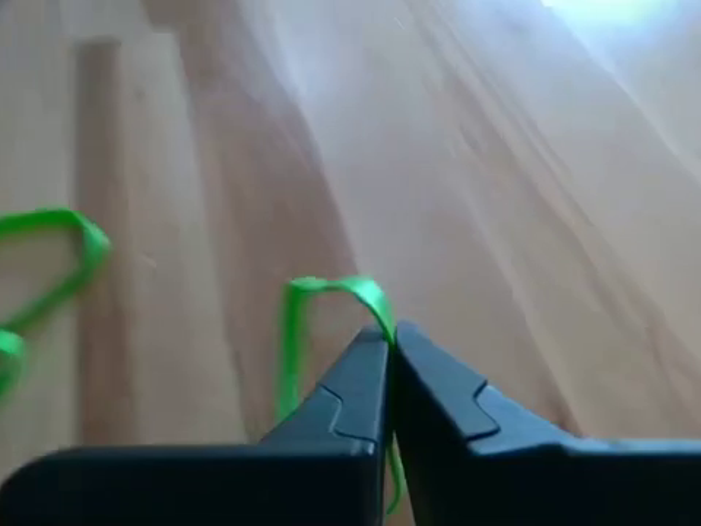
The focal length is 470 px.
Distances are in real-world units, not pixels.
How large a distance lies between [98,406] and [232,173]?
0.088 m

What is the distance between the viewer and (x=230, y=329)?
5.54 inches

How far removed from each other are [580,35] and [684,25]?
0.055 metres

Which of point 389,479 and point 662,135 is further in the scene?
point 662,135

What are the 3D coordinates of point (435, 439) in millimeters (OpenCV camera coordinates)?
(12, 25, 68)

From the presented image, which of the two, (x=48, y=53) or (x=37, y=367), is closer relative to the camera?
(x=37, y=367)

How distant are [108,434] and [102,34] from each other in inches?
6.99

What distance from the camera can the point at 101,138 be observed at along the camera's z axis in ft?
0.586

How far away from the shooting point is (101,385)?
131 mm

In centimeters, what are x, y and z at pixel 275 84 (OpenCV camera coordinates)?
(-3.1, -7.4, 19.7)

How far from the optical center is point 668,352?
0.464ft

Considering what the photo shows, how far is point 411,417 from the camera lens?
0.082 metres

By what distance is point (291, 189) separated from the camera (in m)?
0.169

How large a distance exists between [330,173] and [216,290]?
6.0 centimetres

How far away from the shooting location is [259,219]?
161 mm

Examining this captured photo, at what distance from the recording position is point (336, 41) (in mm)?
213

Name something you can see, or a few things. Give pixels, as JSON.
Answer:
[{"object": "green rubber band", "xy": [365, 291]}]

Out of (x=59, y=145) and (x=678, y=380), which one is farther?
(x=59, y=145)
